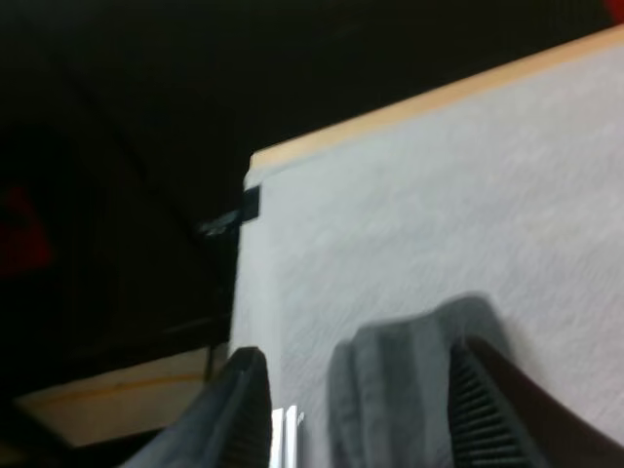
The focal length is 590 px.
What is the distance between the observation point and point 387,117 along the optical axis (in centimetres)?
74.1

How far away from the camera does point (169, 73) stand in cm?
105.7

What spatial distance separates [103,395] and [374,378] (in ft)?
4.783

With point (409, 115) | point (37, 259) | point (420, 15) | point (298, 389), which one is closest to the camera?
point (298, 389)

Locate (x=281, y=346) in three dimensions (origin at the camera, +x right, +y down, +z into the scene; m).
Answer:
(-0.039, 0.091, 0.532)

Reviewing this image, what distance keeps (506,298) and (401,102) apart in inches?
14.20

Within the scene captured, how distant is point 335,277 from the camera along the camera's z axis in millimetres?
570

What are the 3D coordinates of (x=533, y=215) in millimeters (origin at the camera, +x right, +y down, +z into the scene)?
(185, -25, 527)

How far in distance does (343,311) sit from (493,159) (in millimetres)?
224

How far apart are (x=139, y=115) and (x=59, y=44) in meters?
0.174

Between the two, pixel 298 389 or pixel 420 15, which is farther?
pixel 420 15

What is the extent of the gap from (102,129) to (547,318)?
37.07 inches

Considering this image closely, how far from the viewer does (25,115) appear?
110.9cm

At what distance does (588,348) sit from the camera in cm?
41.9

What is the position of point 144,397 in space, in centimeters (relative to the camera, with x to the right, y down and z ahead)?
(-49.2, 41.9, 163.7)

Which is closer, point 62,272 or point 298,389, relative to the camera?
point 298,389

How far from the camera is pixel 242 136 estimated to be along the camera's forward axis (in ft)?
3.755

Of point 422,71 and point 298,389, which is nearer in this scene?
point 298,389

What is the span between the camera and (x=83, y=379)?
1.796m

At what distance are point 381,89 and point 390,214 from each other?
0.546m

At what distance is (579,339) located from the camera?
0.426 metres

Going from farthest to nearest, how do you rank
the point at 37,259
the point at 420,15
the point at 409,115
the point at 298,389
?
the point at 37,259 > the point at 420,15 > the point at 409,115 > the point at 298,389

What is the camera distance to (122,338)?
1.571 metres
